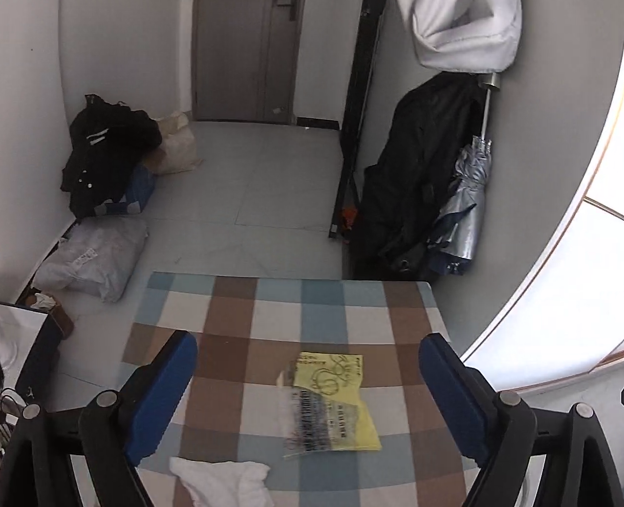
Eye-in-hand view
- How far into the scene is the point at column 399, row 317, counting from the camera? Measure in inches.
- 16.3 inches
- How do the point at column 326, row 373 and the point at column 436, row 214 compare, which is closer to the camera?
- The point at column 326, row 373
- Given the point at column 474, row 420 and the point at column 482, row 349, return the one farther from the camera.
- The point at column 482, row 349
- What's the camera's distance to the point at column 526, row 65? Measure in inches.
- 11.2 inches
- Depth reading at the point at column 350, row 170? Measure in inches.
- 39.1 inches
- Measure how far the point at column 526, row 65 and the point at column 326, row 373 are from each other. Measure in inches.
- 19.9 inches
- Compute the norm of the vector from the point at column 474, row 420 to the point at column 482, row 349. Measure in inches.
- 18.5 inches
